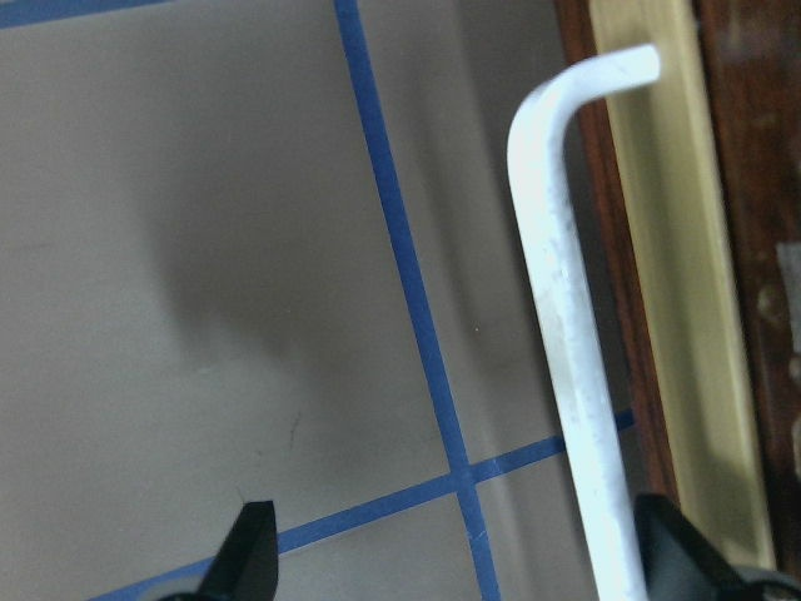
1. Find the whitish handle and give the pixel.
<568, 351>
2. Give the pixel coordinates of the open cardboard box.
not in frame
